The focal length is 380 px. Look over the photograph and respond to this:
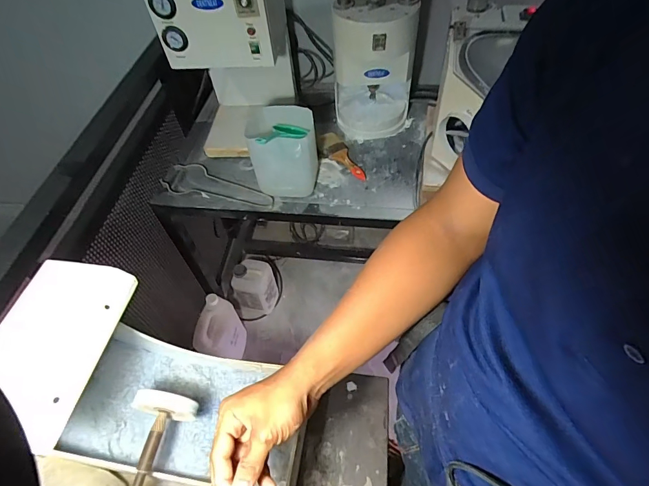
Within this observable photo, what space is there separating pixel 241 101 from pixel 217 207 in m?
0.392

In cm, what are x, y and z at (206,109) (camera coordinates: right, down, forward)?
(-34.9, -39.7, 113.4)

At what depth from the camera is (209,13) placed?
76.0cm

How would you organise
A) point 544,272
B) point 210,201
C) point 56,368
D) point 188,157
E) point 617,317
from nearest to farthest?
1. point 617,317
2. point 544,272
3. point 56,368
4. point 210,201
5. point 188,157

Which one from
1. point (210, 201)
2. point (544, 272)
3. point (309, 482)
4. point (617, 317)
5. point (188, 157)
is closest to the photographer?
point (617, 317)

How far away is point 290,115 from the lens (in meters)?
0.904

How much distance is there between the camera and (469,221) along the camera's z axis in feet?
1.303

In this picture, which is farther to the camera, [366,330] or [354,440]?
[354,440]

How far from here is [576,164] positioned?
0.242 m

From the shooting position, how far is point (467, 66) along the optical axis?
731 mm

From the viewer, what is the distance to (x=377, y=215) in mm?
905

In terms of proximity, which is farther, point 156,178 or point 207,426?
point 156,178

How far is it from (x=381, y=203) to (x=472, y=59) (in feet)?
1.146

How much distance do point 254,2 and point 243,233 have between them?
3.476 ft

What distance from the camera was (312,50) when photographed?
1.152 metres

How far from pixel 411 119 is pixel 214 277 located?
0.834m

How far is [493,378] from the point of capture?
0.318 metres

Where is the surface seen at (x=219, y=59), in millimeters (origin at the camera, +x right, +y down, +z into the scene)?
(-227, -398, 830)

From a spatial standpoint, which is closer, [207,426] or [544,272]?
[544,272]

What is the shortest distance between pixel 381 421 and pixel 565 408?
1.334ft

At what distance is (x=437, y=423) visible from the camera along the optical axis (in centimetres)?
40.4

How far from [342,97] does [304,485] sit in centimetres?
93.7

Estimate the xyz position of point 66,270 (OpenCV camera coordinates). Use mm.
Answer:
(-298, 31, 437)
